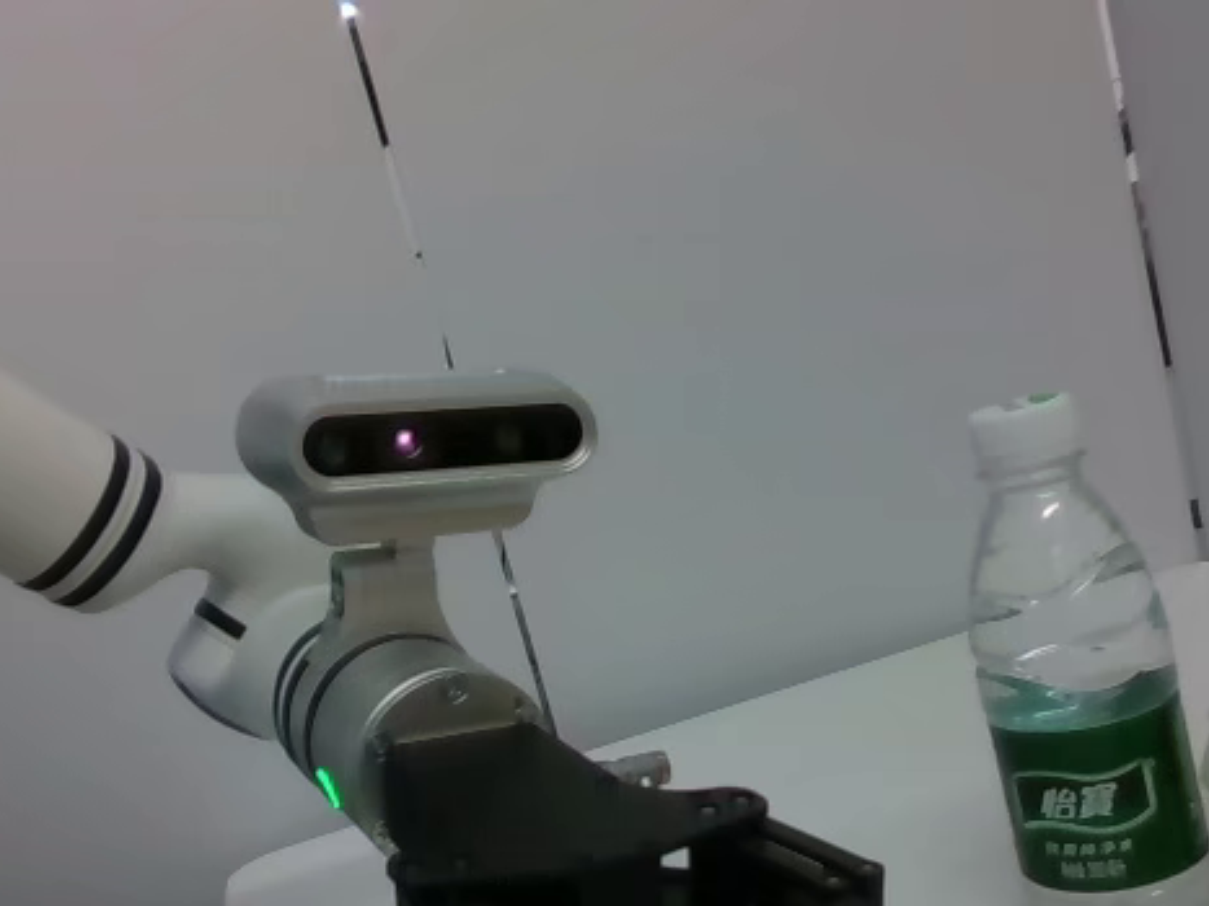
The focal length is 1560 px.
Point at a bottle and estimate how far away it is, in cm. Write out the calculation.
Location: (1075, 653)
Opposite edges: (982, 702), (1173, 666)
Span in the image = sqrt((1173 - 982)^2 + (702 - 666)^2) = 194 px
Actual span: about 5.7 cm
Distance = focal length * actual span / span in the image = 1560 * 5.7 / 194 = 45.8 cm
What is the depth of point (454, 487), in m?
0.439
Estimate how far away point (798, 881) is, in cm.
39.5
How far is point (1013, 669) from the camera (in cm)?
47.5
